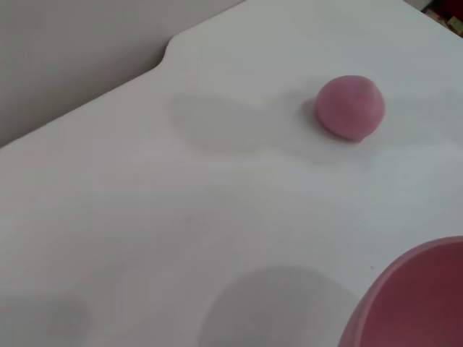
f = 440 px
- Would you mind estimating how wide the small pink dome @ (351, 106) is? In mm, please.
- 65 mm.
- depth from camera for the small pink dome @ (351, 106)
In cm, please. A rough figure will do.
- 42 cm.
